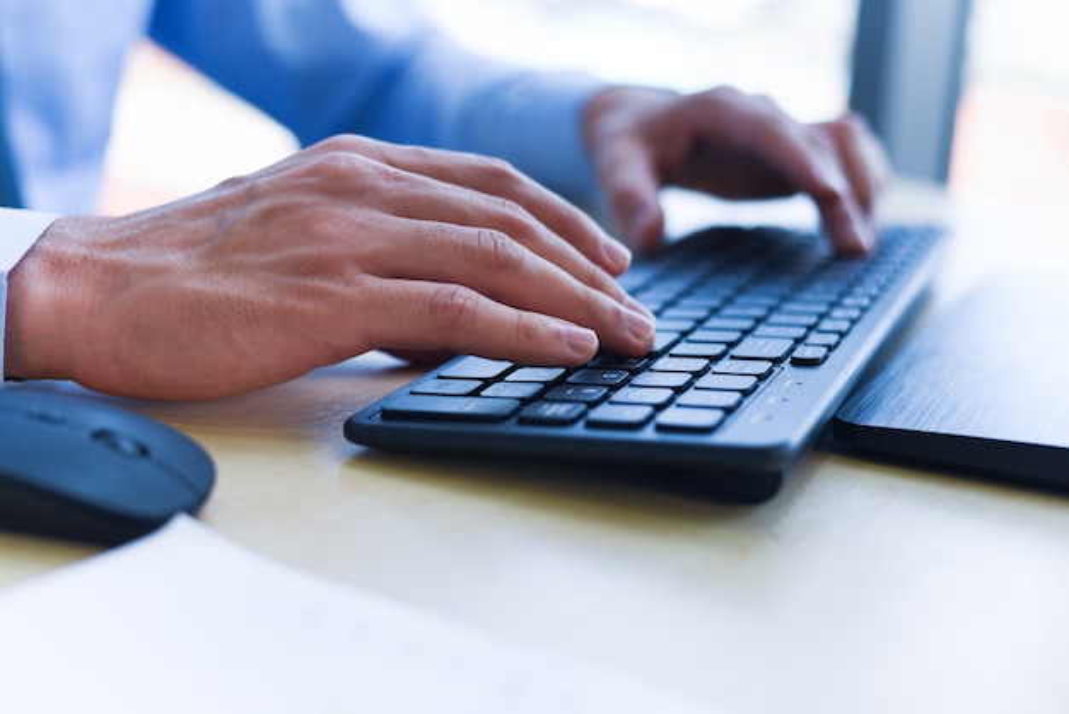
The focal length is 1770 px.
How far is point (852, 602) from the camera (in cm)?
57.3
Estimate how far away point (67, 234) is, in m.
0.755
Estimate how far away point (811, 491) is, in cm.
65.9
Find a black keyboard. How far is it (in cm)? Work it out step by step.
Pixel: (699, 364)
Edges: (356, 441), (924, 287)
Size in pixels = √((924 - 356)² + (441 - 287)²) = 589 px
Physical size ≈ 23.0 cm
Distance from the camera = focal length × physical size / size in pixels = 1770 × 23.0 / 589 = 69.1 cm
